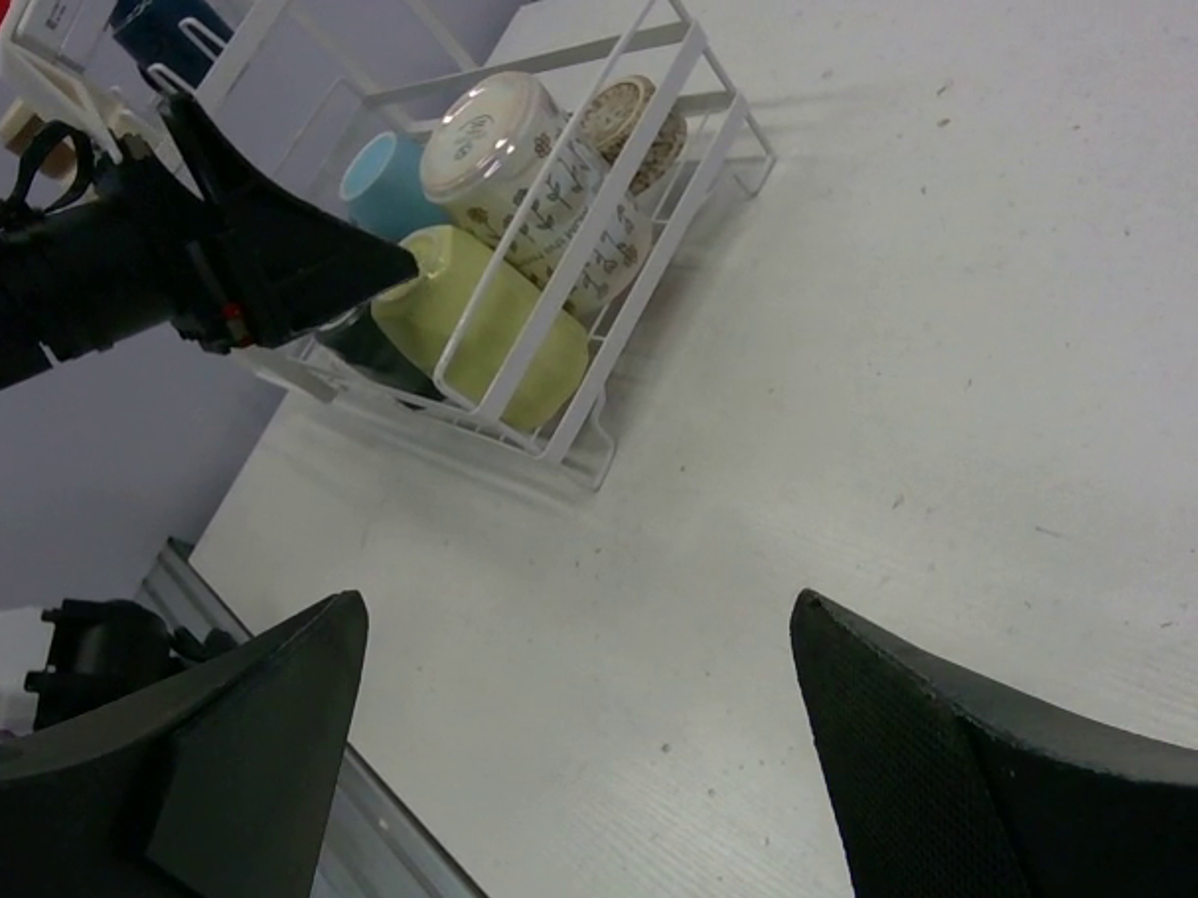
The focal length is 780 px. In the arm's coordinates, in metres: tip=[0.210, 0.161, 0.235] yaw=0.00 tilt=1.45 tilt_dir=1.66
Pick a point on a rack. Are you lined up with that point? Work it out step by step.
Rack: pixel (687, 70)
Going straight down, the gripper lands at: (928, 768)
Error right in the image ~ -0.019 m
Error up in the image ~ 0.362 m
Image right, in the arm's axes = (cos(yaw), sin(yaw)) = (cos(0.00), sin(0.00)) = (1.000, 0.000)
Image up, in the arm's axes = (-sin(yaw), cos(yaw)) = (0.000, 1.000)
Move = error right * image right + error up * image up = -0.019 * (1.000, 0.000) + 0.362 * (0.000, 1.000) = (-0.019, 0.362) m
Target = tip + move = (0.210, 0.161) + (-0.019, 0.362) = (0.191, 0.523) m
Distance to move = sqrt((-0.019)**2 + 0.362**2) = 0.362 m
Lined up (within 0.02 m)? 0.362 >= 0.02, so no
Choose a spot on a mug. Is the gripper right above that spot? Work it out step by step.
Mug: pixel (490, 147)
Going straight down, the gripper lands at: (928, 768)
Error right in the image ~ -0.103 m
Error up in the image ~ 0.291 m
Image right, in the arm's axes = (cos(yaw), sin(yaw)) = (cos(0.00), sin(0.00)) = (1.000, 0.000)
Image up, in the arm's axes = (-sin(yaw), cos(yaw)) = (0.000, 1.000)
Move = error right * image right + error up * image up = -0.103 * (1.000, 0.000) + 0.291 * (0.000, 1.000) = (-0.103, 0.291) m
Target = tip + move = (0.210, 0.161) + (-0.103, 0.291) = (0.107, 0.452) m
Distance to move = sqrt((-0.103)**2 + 0.291**2) = 0.309 m
Lined up (within 0.02 m)? 0.309 >= 0.02, so no
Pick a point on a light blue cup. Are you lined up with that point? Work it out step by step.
Light blue cup: pixel (379, 188)
Going straight down, the gripper lands at: (928, 768)
Error right in the image ~ -0.223 m
Error up in the image ~ 0.368 m
Image right, in the arm's axes = (cos(yaw), sin(yaw)) = (cos(0.00), sin(0.00)) = (1.000, 0.000)
Image up, in the arm's axes = (-sin(yaw), cos(yaw)) = (0.000, 1.000)
Move = error right * image right + error up * image up = -0.223 * (1.000, 0.000) + 0.368 * (0.000, 1.000) = (-0.223, 0.368) m
Target = tip + move = (0.210, 0.161) + (-0.223, 0.368) = (-0.013, 0.529) m
Distance to move = sqrt((-0.223)**2 + 0.368**2) = 0.430 m
Lined up (within 0.02 m)? 0.430 >= 0.02, so no
